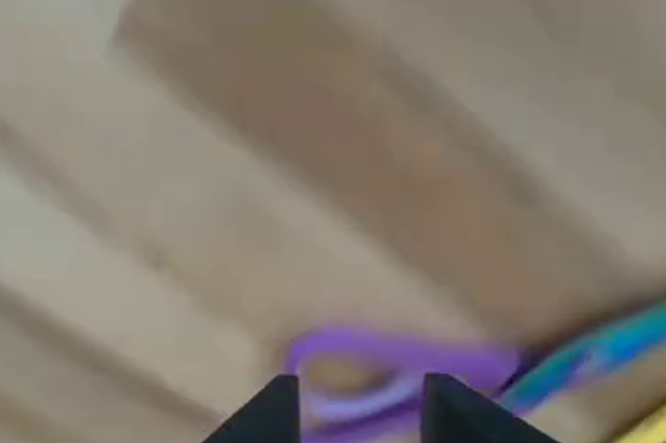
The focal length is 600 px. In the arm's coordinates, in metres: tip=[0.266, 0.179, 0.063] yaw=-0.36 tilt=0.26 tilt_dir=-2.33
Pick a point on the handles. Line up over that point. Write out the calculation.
Handles: at (389, 389)
Going straight down, the gripper lands at: (364, 219)
Error right in the image ≈ 0.013 m
Error up in the image ≈ -0.062 m
Image right, in the arm's axes = (cos(yaw), sin(yaw)) = (cos(-0.36), sin(-0.36)) = (0.936, -0.352)
Image up, in the arm's axes = (-sin(yaw), cos(yaw)) = (0.352, 0.936)
Move = error right × image right + error up × image up = 0.013 × (0.936, -0.352) + (-0.062) × (0.352, 0.936) = (-0.010, -0.063) m
Target = tip + move = (0.266, 0.179) + (-0.010, -0.063) = (0.256, 0.116) m
Distance to move = √((-0.010)² + (-0.063)²) = 0.064 m
Lined up before the move (within 0.02 m)? 0.064 ≥ 0.02, so no
